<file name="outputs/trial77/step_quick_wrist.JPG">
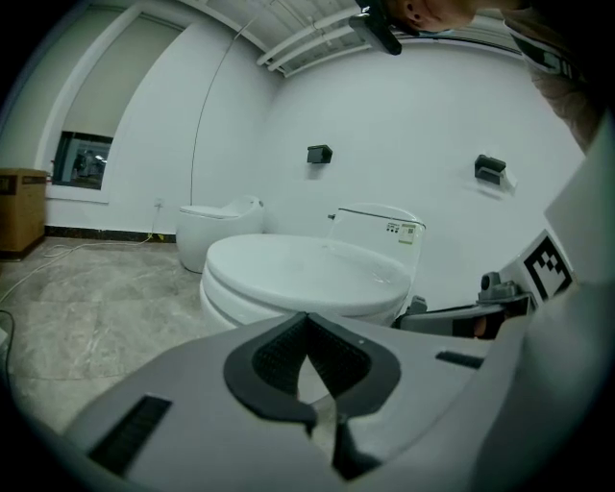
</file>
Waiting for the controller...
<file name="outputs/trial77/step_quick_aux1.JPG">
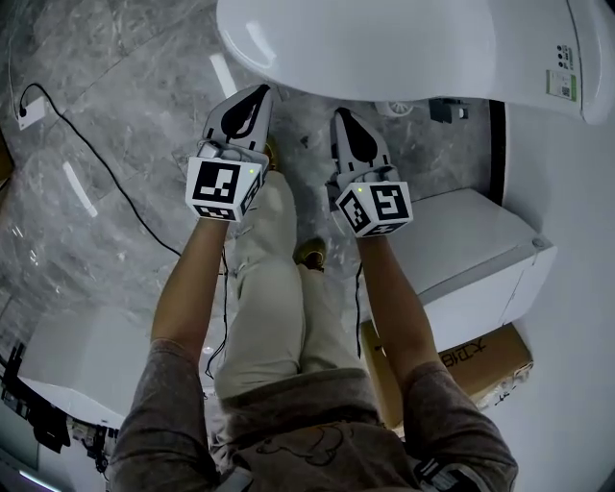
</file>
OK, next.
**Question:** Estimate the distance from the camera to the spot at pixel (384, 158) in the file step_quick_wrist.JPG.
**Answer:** It's roughly 79.3 cm from the lens.

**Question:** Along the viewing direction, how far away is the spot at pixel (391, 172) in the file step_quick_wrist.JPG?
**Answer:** About 77.3 cm.

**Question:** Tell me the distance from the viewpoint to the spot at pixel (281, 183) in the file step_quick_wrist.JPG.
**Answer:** About 132.2 cm.

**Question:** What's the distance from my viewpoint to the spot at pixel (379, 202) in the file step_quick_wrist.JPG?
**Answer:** Roughly 81.8 cm.

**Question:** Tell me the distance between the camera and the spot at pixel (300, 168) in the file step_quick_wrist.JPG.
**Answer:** Depth: 119.1 cm.

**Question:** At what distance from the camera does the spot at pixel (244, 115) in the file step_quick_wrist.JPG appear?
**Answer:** Approximately 136.9 cm.

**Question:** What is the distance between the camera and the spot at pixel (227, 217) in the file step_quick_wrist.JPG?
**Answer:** Close to 89.7 cm.

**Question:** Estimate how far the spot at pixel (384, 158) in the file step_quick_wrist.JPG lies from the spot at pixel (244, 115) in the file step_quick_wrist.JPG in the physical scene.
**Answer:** I get 173.6 cm.

